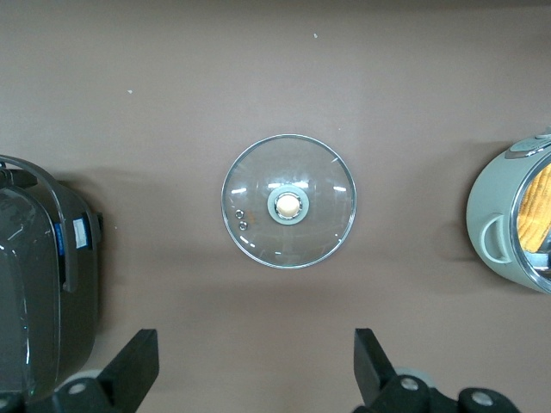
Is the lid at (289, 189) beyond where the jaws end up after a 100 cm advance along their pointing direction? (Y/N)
N

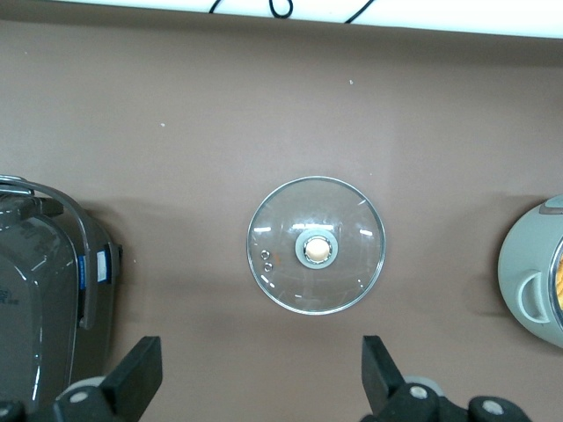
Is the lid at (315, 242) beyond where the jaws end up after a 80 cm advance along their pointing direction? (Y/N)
N

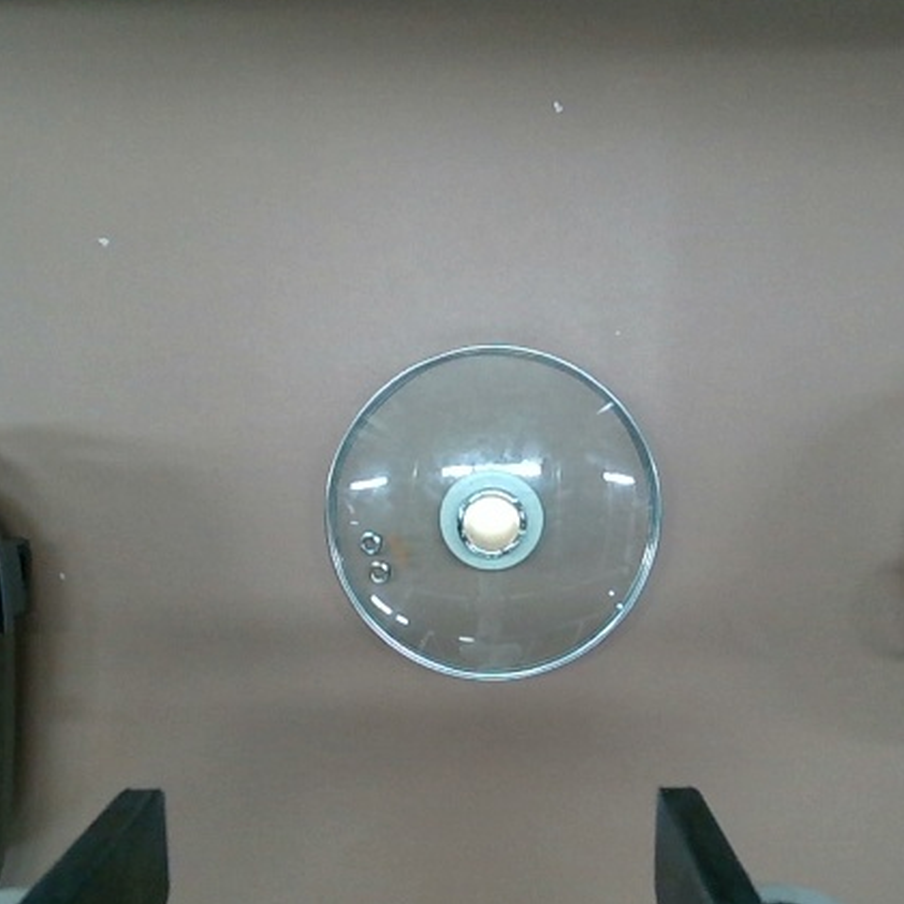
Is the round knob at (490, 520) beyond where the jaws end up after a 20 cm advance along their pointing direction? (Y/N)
Y

